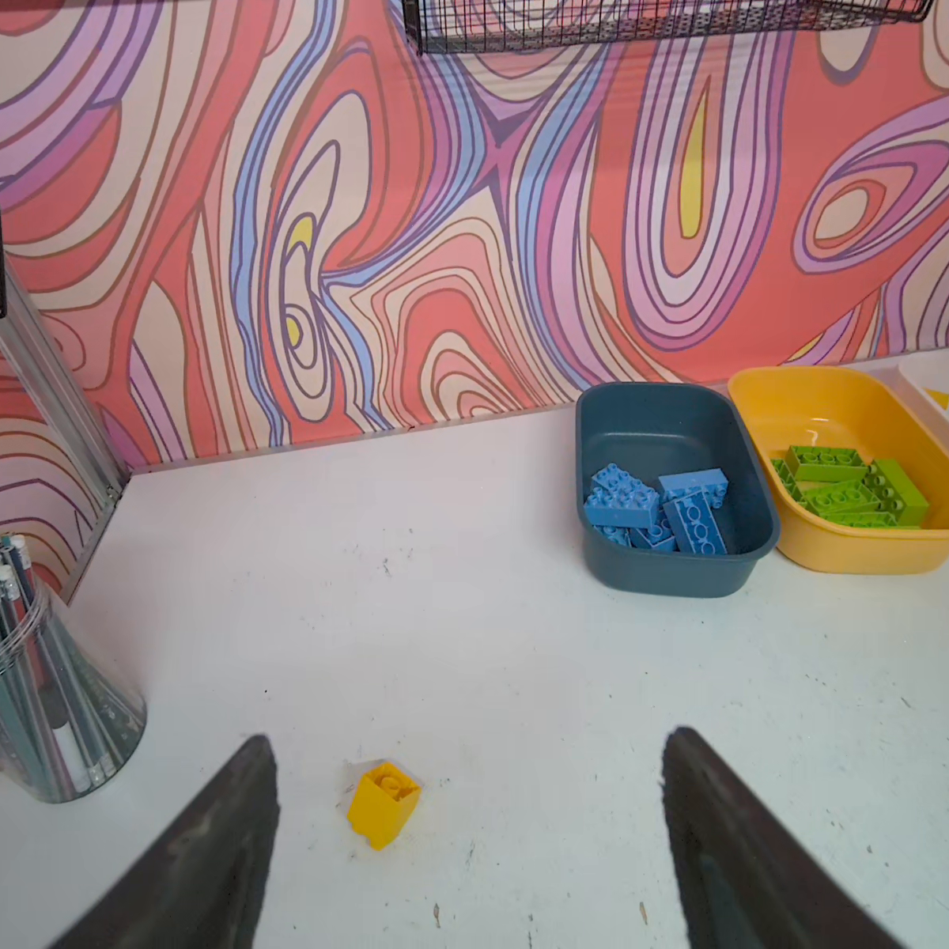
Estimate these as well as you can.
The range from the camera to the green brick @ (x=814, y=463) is 54.9 cm.
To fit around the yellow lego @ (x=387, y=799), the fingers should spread 3.7 cm.
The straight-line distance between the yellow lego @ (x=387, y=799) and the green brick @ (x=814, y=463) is 50.4 cm.
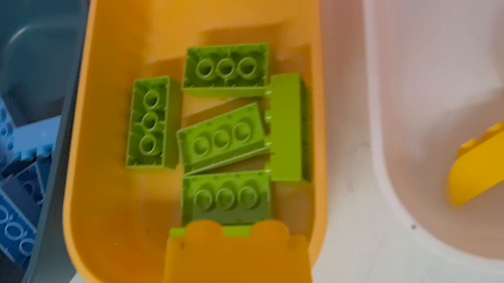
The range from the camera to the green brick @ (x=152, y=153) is 30.0 cm.
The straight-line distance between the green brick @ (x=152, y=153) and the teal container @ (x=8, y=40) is 21.1 cm.
